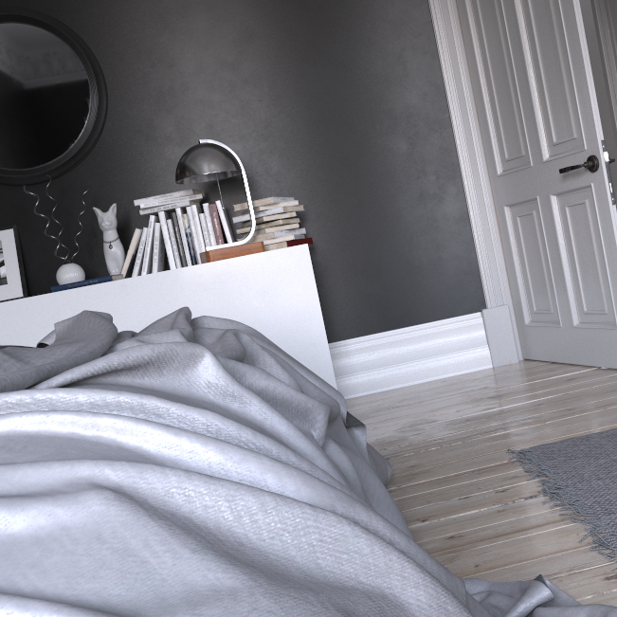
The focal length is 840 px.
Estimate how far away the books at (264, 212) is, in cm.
440.9
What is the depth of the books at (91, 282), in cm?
401.3
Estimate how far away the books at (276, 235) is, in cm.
440.4
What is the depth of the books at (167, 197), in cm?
436.6
